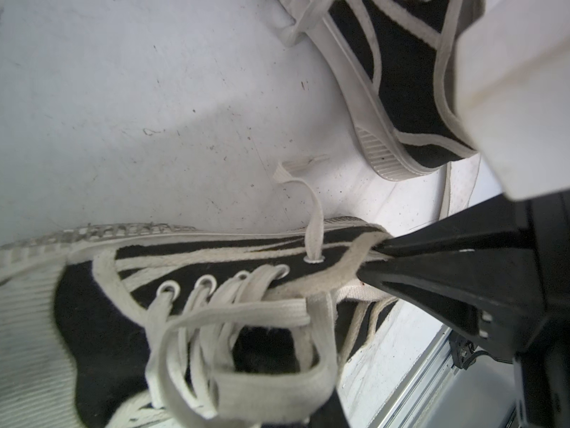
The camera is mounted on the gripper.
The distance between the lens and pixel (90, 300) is 9.3 centimeters.
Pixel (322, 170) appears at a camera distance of 18.7 centimeters.
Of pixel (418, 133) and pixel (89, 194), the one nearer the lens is pixel (89, 194).
